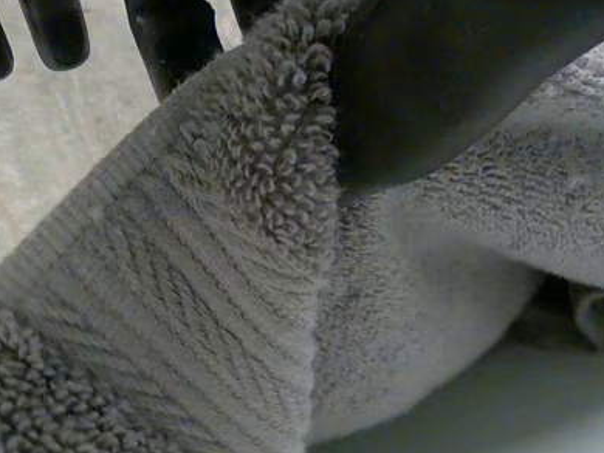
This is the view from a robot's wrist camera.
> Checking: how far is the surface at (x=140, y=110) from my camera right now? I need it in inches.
27.2
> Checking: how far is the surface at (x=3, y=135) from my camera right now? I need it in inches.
23.9
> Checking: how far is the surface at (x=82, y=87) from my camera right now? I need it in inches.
25.6
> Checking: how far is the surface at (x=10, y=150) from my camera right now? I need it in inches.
24.1
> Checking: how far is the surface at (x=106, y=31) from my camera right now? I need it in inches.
26.0
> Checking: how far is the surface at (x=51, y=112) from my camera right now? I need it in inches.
24.9
